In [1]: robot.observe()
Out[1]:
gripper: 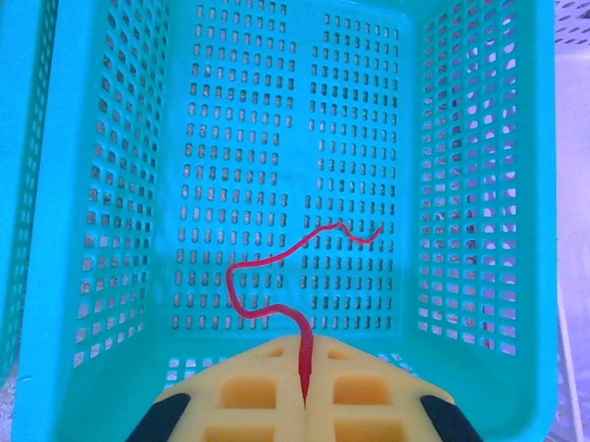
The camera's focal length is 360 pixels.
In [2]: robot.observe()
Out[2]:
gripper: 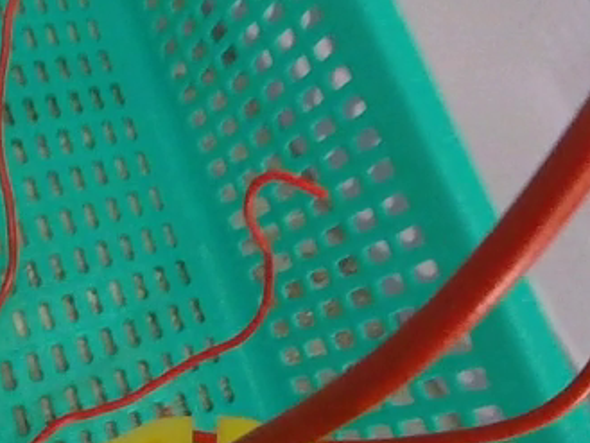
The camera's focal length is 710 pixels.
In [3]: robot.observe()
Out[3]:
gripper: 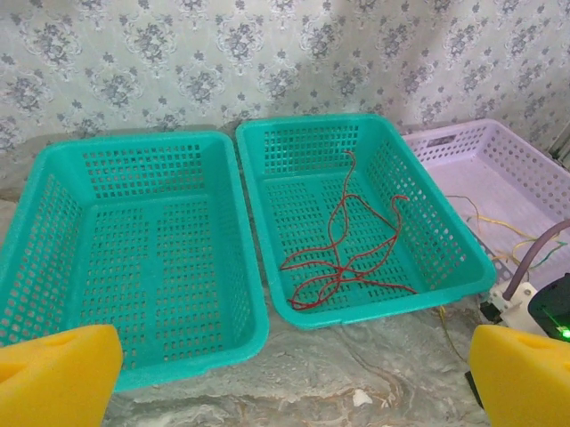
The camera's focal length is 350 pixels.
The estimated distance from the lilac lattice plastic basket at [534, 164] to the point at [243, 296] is 56.8 cm.
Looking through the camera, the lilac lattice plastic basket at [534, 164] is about 61.5 cm away.
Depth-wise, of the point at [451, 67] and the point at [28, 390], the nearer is the point at [28, 390].
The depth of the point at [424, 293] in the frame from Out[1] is 27.6 cm.
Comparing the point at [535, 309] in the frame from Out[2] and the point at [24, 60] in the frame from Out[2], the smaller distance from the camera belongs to the point at [535, 309] in the frame from Out[2].
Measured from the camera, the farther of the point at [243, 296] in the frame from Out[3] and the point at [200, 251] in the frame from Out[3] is the point at [200, 251] in the frame from Out[3].
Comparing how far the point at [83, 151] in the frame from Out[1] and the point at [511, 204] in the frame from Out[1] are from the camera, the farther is the point at [511, 204] in the frame from Out[1].
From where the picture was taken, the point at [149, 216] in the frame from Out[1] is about 23.6 cm away.
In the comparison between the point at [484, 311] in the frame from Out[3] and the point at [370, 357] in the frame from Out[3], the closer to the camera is the point at [484, 311] in the frame from Out[3].
